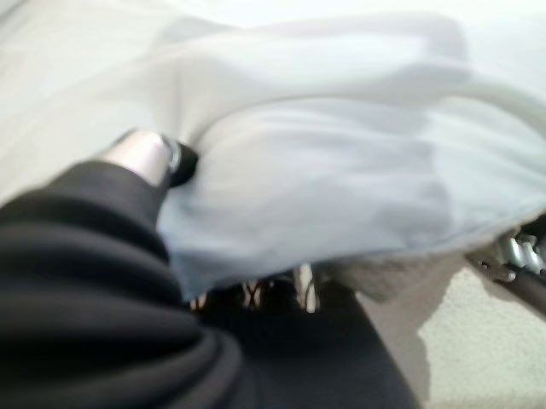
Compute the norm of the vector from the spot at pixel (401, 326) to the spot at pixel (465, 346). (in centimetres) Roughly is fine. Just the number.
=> 7
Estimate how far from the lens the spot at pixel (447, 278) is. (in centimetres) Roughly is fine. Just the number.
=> 26
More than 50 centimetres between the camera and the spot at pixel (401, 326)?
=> Nope
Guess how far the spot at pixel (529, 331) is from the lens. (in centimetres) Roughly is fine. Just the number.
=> 26
